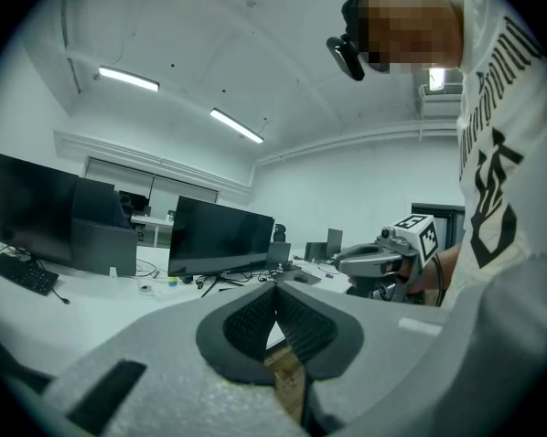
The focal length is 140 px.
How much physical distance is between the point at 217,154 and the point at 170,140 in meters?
1.244

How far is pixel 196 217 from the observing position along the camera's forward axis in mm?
581

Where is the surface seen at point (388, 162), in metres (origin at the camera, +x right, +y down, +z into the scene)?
(1.961, -0.951, 1.843)

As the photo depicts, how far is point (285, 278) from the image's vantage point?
3.350ft

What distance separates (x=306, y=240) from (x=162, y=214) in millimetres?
3631

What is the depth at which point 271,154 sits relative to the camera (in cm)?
359.9

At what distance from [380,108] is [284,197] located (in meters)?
2.807

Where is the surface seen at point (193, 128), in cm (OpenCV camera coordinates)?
(-202.8, -226.1, 281.3)

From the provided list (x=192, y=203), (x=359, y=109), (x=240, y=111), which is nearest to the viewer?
(x=192, y=203)

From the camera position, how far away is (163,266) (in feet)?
2.545

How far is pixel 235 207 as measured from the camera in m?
4.233

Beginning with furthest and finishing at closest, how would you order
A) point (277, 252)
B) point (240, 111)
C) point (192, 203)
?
point (240, 111) > point (277, 252) > point (192, 203)

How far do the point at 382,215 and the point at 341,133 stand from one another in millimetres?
1668

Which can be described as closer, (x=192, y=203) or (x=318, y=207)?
(x=192, y=203)

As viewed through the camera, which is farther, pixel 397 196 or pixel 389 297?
pixel 397 196

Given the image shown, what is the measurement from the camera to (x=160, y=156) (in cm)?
229.7

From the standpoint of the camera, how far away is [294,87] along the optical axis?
6.004 feet

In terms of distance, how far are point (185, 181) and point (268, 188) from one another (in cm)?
230.6

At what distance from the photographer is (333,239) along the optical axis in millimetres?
1829

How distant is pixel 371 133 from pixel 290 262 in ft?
7.823

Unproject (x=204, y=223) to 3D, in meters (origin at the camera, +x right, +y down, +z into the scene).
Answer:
(-0.326, 0.025, 0.613)

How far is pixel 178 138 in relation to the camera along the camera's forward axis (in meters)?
2.652

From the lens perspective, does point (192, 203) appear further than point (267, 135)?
No
